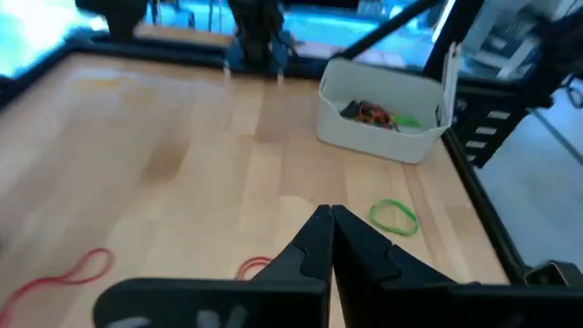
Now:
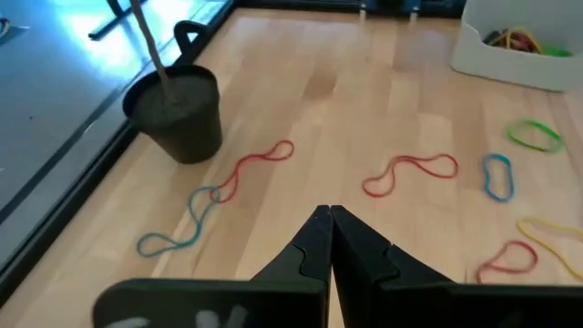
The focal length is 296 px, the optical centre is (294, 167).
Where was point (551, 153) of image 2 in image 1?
[409, 236]
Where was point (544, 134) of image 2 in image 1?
[403, 214]
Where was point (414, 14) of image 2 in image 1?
[281, 74]
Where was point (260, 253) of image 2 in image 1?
out of view
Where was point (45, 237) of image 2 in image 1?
out of view
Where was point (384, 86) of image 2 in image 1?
[243, 161]
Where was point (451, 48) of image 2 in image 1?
[316, 114]
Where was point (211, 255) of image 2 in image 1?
out of view
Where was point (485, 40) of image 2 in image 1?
[344, 113]
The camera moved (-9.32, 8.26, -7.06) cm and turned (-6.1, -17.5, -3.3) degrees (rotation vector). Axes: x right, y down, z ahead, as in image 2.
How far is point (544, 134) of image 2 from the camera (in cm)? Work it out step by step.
In image 1: (403, 214)
Lens distortion: small
With the camera's turn undone = (403, 214) rotated by (6.1, 17.5, 3.3) degrees = (518, 198)
Shift in y = 198 - 134 = 64 px
Pixels from centre = 198 - 167 = 31 px
Depth = (focal length * move down - pixels from centre * move ahead) / shift = (296 * 8.26 - 31 * (-7.06)) / 64 = (2444.96 - (-218.86)) / 64 = 2663.82 / 64 = 41.6 cm
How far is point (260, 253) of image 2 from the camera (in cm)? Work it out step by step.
In image 1: out of view, so can't triangulate
Estimated depth: about 33.9 cm
